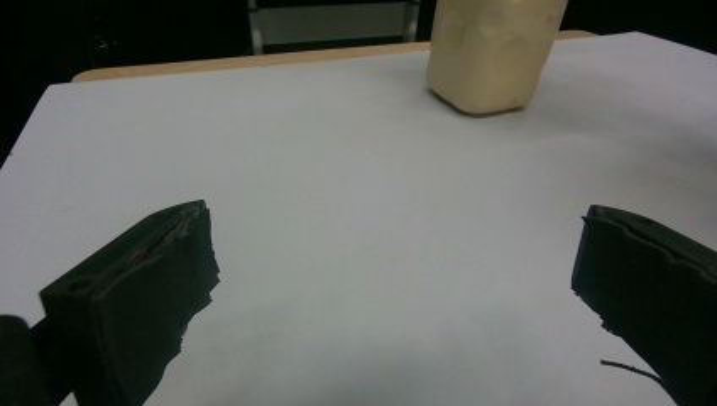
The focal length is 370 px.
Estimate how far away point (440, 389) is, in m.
0.144
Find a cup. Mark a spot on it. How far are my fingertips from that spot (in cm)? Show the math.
Where the fingertips would meet: pixel (389, 227), depth ≈ 11.4 cm
Cup: pixel (491, 54), depth ≈ 28.9 cm
Forward = object depth - fingertip depth = 28.9 - 11.4 = 17.5 cm
Right of the fingertips ≈ 9.5 cm
Down from the fingertips ≈ -12.5 cm
Total distance = √(forward² + right² + down²) = √(17.5² + 9.5² + (-12.5)²) = 23.5 cm
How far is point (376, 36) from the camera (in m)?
1.839
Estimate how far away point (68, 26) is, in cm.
113.7
